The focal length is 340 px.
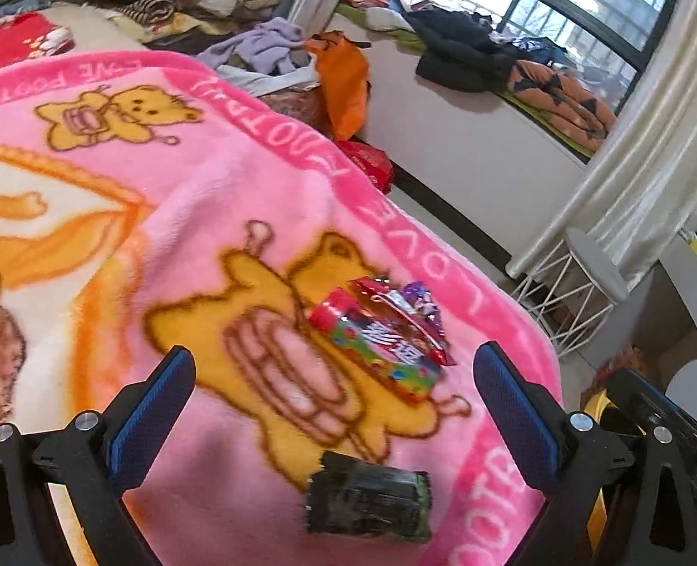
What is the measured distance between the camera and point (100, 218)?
7.98 inches

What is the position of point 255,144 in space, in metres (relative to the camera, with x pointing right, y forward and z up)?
(-0.104, 0.355, 0.156)

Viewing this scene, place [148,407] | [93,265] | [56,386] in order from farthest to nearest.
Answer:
[93,265]
[56,386]
[148,407]

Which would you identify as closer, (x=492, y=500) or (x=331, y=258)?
(x=492, y=500)

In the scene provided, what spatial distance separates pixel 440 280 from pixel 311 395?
0.615 ft

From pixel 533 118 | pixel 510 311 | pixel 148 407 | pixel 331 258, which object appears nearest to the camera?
pixel 148 407

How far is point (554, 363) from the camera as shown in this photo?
327 millimetres

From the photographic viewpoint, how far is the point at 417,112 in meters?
1.41

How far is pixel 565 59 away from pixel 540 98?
0.903 feet

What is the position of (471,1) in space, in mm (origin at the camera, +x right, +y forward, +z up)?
(830, 1526, 1761)

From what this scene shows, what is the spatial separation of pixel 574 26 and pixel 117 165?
2.35m

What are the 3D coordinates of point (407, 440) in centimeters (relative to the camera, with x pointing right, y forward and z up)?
(4.0, 20.7, -10.4)

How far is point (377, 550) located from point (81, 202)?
31.1 cm

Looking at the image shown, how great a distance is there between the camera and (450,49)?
114.9 centimetres

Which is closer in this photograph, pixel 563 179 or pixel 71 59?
pixel 71 59

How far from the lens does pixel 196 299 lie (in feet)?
0.65

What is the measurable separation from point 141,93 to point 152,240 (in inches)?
12.73

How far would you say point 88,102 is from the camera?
0.996 feet

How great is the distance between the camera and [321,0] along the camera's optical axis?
1.25m

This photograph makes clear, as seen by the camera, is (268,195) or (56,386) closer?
(56,386)

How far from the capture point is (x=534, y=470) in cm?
6.7

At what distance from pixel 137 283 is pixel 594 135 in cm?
151.9

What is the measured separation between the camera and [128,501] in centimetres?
10.6
